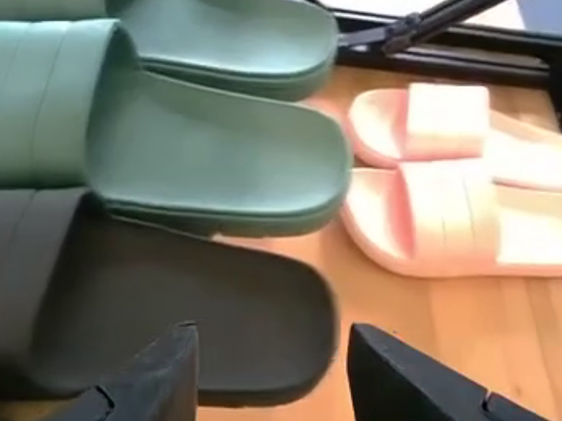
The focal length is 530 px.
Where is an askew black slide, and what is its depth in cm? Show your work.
Location: (17, 286)
Edge pixels: (58, 397), (64, 191)
Size in pixels = √((64 − 58)² + (397 − 191)²) = 206 px
Real size ≈ 8.7 cm
Distance = focal length × real size ÷ size in pixels = 530 × 8.7 ÷ 206 = 22.4 cm
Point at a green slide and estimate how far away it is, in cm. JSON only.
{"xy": [23, 108], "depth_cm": 23.8}
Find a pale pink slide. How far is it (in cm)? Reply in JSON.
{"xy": [431, 121], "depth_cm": 49.1}
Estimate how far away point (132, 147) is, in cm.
28.1
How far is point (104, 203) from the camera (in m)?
0.26
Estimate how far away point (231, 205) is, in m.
0.27
